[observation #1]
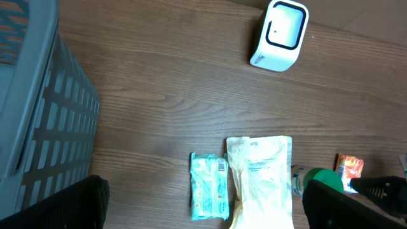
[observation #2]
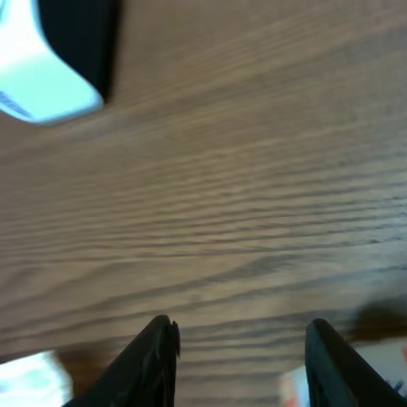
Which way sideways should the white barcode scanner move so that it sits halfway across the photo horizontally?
right
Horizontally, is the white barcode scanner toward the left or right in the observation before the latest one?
right
